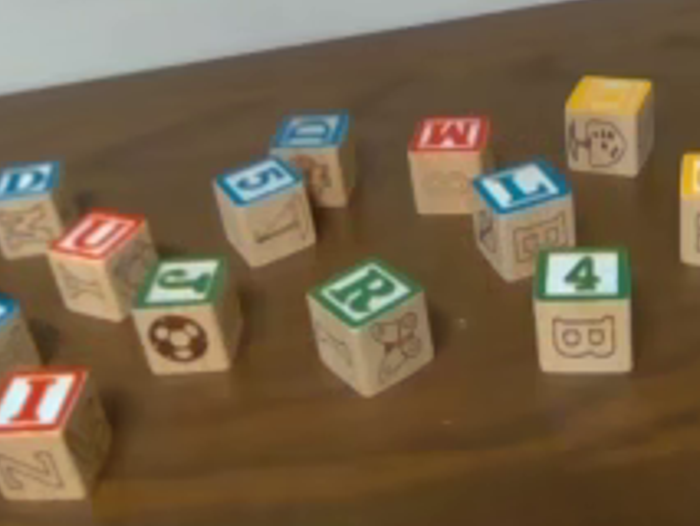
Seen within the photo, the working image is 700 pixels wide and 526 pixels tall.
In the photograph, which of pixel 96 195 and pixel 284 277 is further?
pixel 96 195

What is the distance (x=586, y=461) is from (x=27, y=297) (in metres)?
0.242

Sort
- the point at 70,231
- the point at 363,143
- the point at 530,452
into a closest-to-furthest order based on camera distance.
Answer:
1. the point at 530,452
2. the point at 70,231
3. the point at 363,143

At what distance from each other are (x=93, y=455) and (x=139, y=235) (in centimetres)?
10.0

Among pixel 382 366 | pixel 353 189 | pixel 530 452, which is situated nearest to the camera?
pixel 530 452

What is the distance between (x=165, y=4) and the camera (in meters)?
0.600

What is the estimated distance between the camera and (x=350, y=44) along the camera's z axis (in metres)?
0.603

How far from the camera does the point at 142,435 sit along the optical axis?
36.6 centimetres

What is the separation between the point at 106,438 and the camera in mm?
359

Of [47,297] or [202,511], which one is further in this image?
[47,297]

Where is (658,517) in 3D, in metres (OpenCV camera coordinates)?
(0.086, 0.071, 0.303)

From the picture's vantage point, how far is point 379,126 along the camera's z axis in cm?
51.8

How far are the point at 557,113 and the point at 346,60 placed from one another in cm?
13.8

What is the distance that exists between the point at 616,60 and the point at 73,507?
1.126ft

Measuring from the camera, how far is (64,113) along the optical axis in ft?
1.934

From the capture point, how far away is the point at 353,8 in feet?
1.986

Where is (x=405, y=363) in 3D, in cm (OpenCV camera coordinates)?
(1.9, 3.4, 36.5)

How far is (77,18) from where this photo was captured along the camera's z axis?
0.603 m

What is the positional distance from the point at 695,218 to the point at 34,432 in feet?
0.775

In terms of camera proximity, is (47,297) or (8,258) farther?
(8,258)

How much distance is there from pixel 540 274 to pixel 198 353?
0.124 m

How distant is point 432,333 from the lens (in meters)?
0.385

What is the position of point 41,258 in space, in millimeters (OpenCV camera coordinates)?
(-135, -3, 467)
